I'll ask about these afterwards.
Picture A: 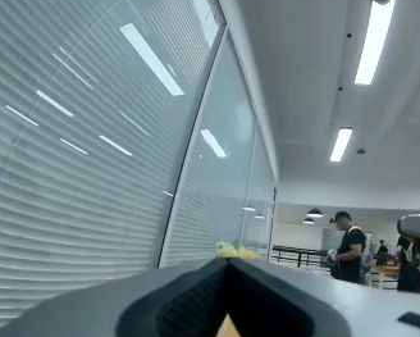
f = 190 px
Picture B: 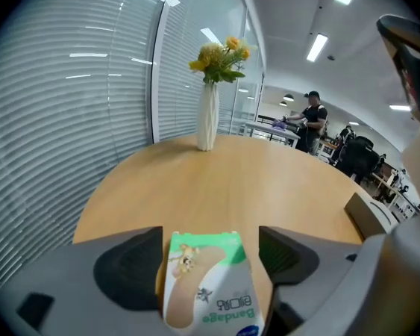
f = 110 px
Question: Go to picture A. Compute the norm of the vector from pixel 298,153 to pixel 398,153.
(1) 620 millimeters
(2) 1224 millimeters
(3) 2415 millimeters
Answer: 3

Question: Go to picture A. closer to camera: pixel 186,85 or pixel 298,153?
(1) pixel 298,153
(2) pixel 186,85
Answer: 2

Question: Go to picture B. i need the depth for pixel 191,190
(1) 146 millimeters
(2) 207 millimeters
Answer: 2

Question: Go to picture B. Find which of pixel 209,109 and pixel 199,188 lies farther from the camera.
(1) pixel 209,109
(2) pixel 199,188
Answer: 1

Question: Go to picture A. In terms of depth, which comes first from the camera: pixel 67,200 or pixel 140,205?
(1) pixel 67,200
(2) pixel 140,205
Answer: 1

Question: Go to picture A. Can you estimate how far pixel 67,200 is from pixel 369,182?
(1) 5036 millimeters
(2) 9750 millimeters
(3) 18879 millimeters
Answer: 1

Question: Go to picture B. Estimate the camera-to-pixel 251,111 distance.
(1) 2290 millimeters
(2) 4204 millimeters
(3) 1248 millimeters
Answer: 1

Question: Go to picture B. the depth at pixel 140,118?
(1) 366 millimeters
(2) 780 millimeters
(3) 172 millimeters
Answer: 1

